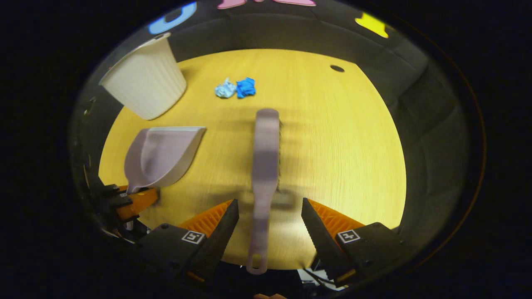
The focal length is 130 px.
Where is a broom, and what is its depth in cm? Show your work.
Pixel: (264, 166)
Edges: (252, 191), (276, 192)
Size in pixels = √((276 - 252)² + (192 - 191)²) = 24 px
Actual size ≈ 3.0 cm
Depth = focal length · actual size / size in pixels = 130 · 3.0 / 24 = 16.2 cm
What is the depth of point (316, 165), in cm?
20.1
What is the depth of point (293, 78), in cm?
28.6
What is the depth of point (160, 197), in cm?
18.1
